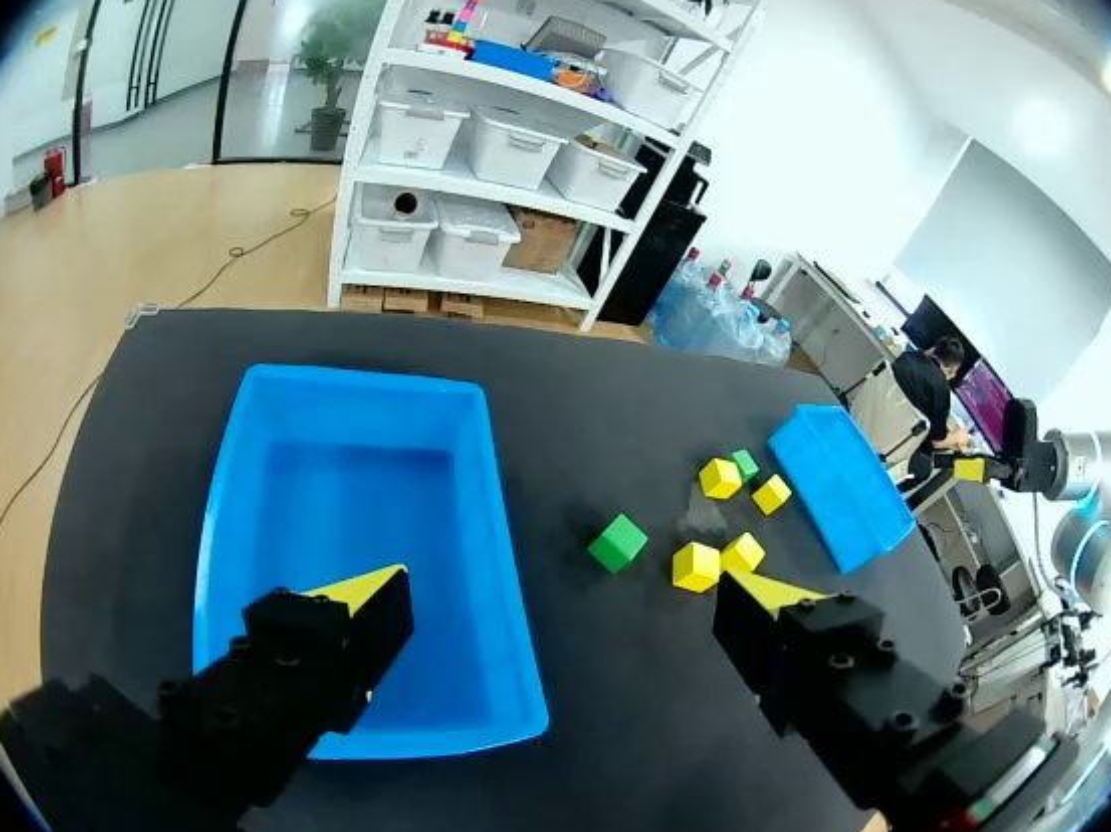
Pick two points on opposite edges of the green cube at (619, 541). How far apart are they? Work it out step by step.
True size ~ 3.9 cm
Edge pixels: (600, 562), (635, 526)
Size in the image = sqrt((635 - 600)**2 + (562 - 526)**2) = 50 px
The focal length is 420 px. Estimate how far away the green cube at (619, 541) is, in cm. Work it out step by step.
Distance = focal length * true size / size in the image = 420 * 3.9 / 50 = 32.8 cm
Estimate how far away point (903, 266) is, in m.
2.401
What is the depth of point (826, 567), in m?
0.422
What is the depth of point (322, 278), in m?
1.413
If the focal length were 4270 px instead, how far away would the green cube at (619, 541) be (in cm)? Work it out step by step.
Distance = focal length * true size / size in the image = 4270 * 3.9 / 50 = 333.1 cm
